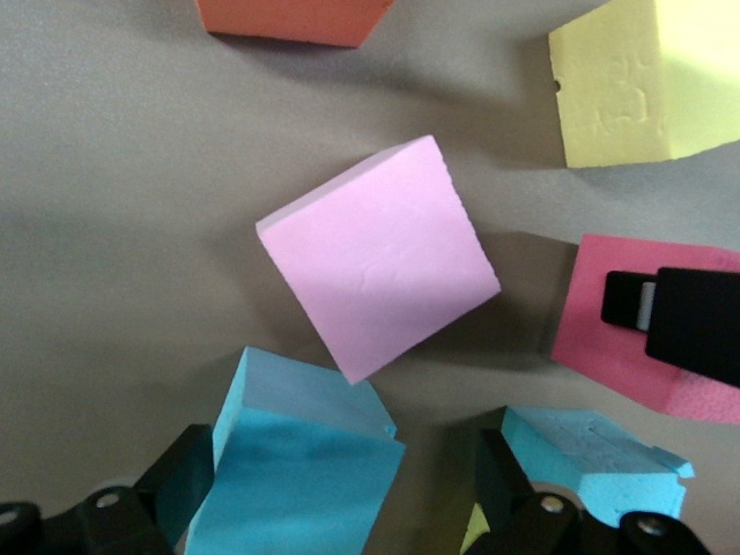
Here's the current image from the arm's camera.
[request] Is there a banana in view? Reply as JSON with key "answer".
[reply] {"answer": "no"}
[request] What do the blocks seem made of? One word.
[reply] Foam
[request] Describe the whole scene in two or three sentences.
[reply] Several colourful foam blocks in orange, yellow, pink and blue are scattered on a plain greyish surface. A light pink block sits near the middle, and black mechanical parts, probably the gripper's, show at the bottom and right edges.
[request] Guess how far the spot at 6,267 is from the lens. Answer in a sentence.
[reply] The spot at 6,267 sits 7 inches from the camera.
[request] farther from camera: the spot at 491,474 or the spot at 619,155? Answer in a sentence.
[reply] Checking the spot at 491,474 against the spot at 619,155, the farther from the camera turns out to be the spot at 619,155.
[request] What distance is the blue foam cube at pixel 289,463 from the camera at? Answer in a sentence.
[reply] The range from the camera to the blue foam cube at pixel 289,463 is 6 inches.
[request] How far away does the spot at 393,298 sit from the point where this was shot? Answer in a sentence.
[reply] The camera is separated from the spot at 393,298 by 6 inches.
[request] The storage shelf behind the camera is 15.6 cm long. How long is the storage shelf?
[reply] 15.6 cm long
